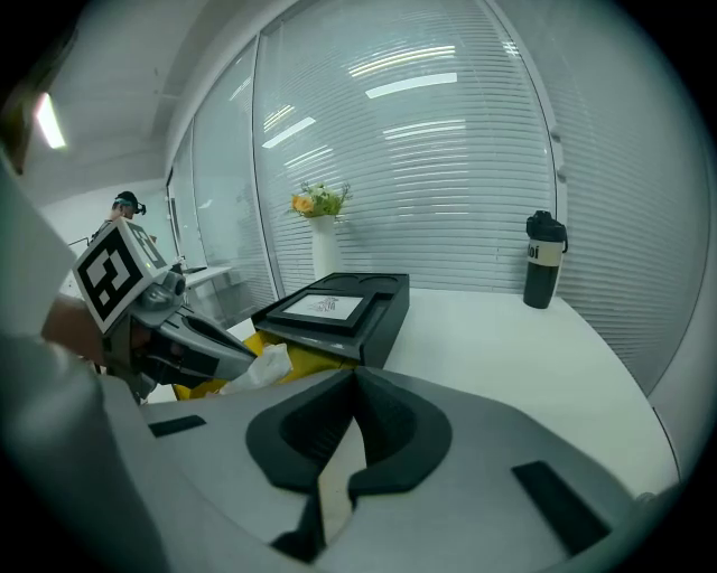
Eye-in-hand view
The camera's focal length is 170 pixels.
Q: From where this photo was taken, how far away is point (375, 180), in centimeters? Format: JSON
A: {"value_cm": 45.5}
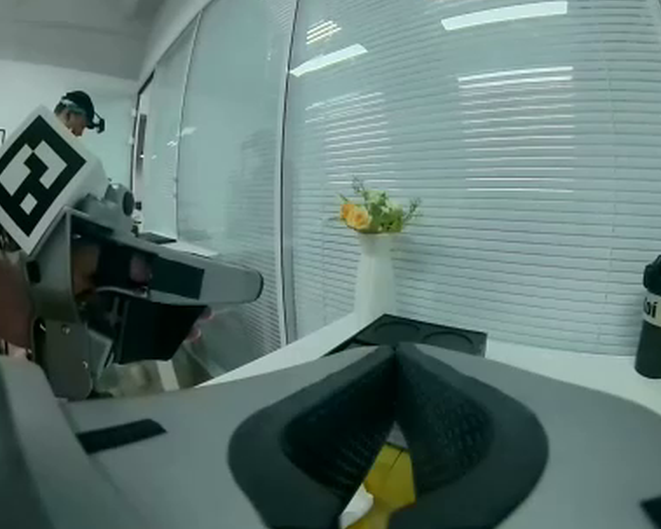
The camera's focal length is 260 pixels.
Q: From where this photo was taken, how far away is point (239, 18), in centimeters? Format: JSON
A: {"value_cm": 99.8}
